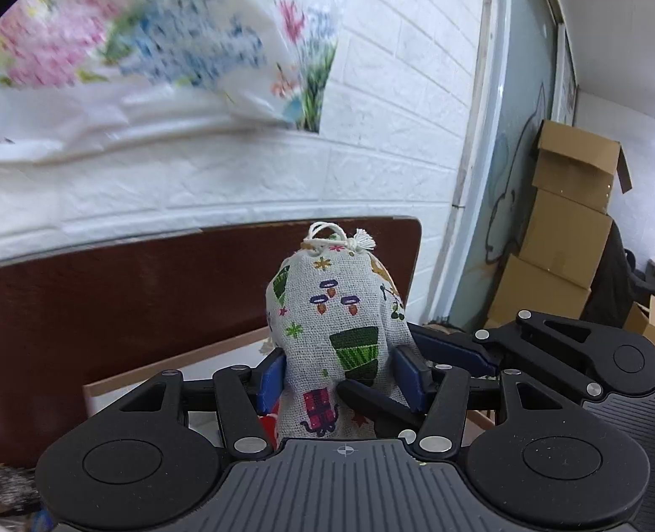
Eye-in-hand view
Are the camera and the dark brown headboard at (119, 295) less than 400 mm apart?

Yes

I need to know: is the cardboard box at (566, 237) nearer the camera than the white drawstring cloth pouch at (339, 329) is?

No

distance camera pixel (311, 347)
Measure in mm. A rough figure will do. Digits only.

135

Tell me the distance between the camera and pixel (265, 232). Measure in mm. A rough figure will do. Digits only.

311

Please determine whether pixel (260, 115) is closer to the camera than pixel (263, 317).

Yes

please estimate depth for pixel (586, 278)
Measure in mm. A rough figure will do. Digits only.

868

